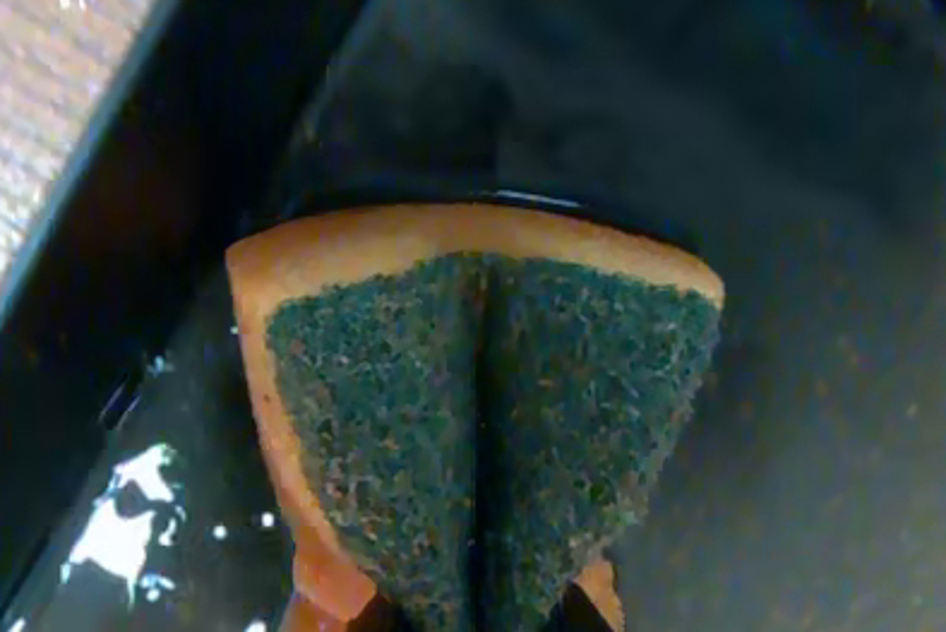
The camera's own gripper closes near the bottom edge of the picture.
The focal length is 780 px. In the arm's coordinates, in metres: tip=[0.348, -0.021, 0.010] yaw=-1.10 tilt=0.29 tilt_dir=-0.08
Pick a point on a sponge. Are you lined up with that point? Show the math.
Sponge: at (406, 378)
Spot straight below the gripper: (455, 552)
Gap right in the picture ≈ -0.009 m
Gap up in the picture ≈ 0.031 m
Picture right, in the arm's axes = (cos(yaw), sin(yaw)) = (cos(-1.10), sin(-1.10)) = (0.454, -0.891)
Picture up, in the arm's axes = (-sin(yaw), cos(yaw)) = (0.891, 0.454)
Move = gap right * picture right + gap up * picture up = -0.009 * (0.454, -0.891) + 0.031 * (0.891, 0.454) = (0.024, 0.022) m
Target = tip + move = (0.348, -0.021) + (0.024, 0.022) = (0.372, 0.001) m
Distance to move = sqrt(0.024^2 + 0.022^2) = 0.033 m
Lined up (within 0.02 m)? 0.033 >= 0.02, so no
